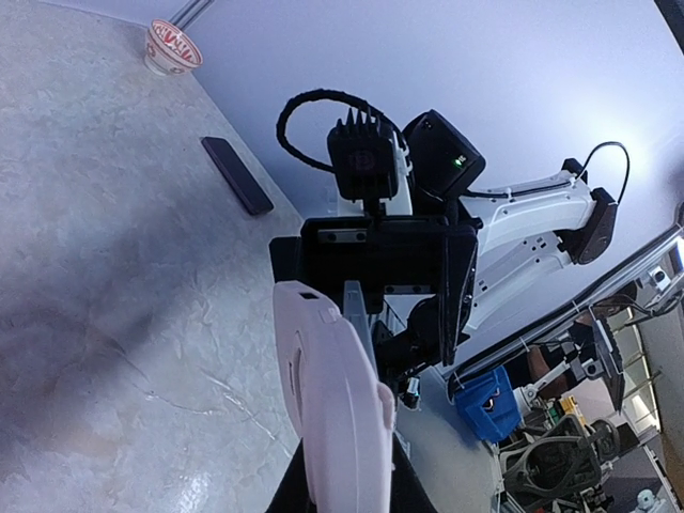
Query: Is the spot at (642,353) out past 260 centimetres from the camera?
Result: yes
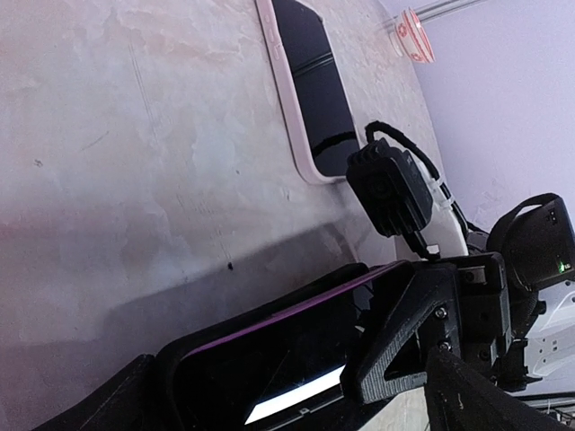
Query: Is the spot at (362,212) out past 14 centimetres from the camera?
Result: yes
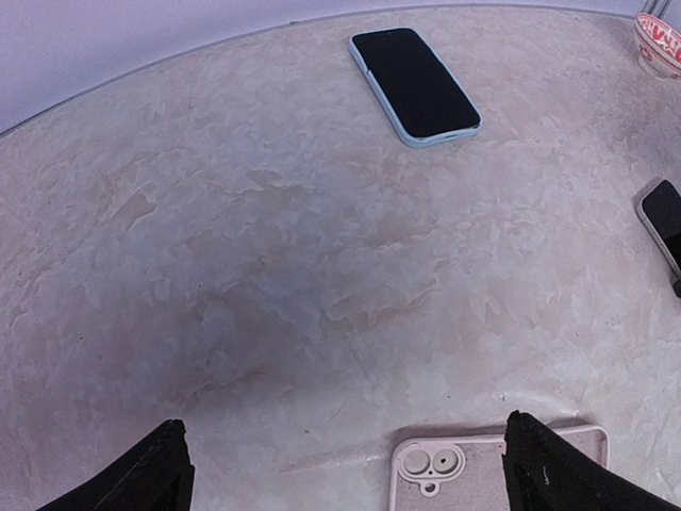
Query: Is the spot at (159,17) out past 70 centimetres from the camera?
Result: no
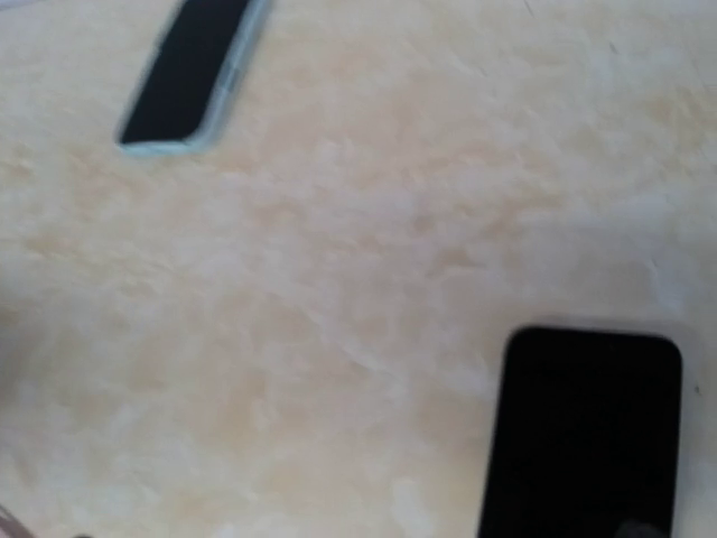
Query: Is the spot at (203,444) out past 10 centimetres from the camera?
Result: yes
